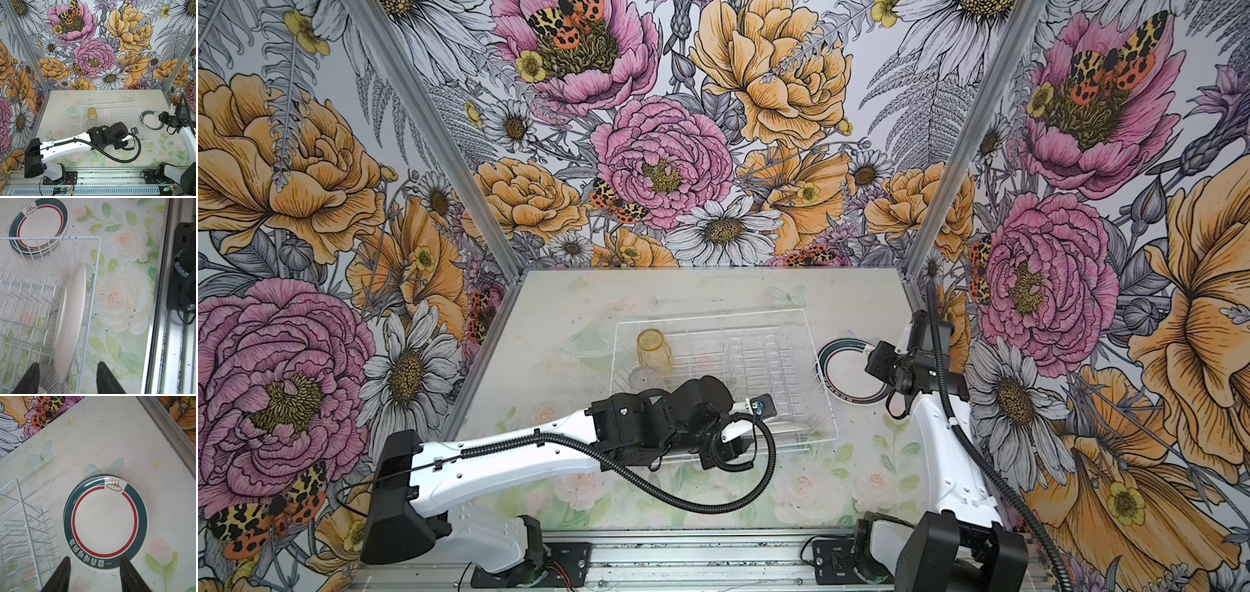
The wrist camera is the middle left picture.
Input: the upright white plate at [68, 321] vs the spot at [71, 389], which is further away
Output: The spot at [71, 389]
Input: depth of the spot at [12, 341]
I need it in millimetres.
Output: 284 mm
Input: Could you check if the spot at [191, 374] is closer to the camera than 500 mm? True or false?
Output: True
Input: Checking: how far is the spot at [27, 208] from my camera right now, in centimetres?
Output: 36.1 cm
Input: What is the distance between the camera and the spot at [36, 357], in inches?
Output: 10.8 in
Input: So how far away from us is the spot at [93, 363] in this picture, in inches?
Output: 10.8 in
